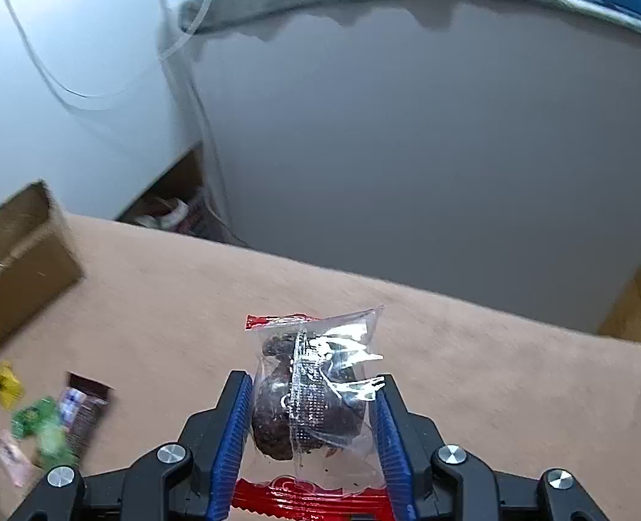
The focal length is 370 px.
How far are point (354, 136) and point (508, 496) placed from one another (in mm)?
646

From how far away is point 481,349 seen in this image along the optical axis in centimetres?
21.5

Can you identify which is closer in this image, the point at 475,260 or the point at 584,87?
the point at 584,87

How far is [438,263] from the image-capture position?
76.4 cm

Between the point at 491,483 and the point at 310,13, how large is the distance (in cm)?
63.8

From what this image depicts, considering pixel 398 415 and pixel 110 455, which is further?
pixel 110 455

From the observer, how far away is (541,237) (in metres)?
0.61

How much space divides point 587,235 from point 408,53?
448 mm

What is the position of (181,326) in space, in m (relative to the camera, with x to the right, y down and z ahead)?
(-0.100, 0.047, 0.254)

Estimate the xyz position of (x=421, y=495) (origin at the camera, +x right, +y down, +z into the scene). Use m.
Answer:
(0.021, 0.047, 0.064)

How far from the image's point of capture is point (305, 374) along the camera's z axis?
0.11 meters

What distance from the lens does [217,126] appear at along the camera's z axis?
0.75 metres

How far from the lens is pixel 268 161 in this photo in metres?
0.77

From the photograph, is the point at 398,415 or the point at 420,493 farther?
the point at 398,415

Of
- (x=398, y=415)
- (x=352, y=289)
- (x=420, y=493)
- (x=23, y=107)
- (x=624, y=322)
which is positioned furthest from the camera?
(x=624, y=322)

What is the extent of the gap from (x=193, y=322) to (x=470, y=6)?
1.760 ft

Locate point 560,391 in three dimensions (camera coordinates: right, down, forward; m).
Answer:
(0.148, 0.077, 0.184)

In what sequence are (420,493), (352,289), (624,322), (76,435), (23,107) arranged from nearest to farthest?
(420,493) < (76,435) < (352,289) < (23,107) < (624,322)

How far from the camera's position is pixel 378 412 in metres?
0.10

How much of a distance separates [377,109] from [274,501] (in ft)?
2.00

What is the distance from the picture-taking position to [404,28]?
1.568 feet

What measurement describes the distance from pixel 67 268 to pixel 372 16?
53.0 centimetres

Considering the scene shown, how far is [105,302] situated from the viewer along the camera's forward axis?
28.0 centimetres
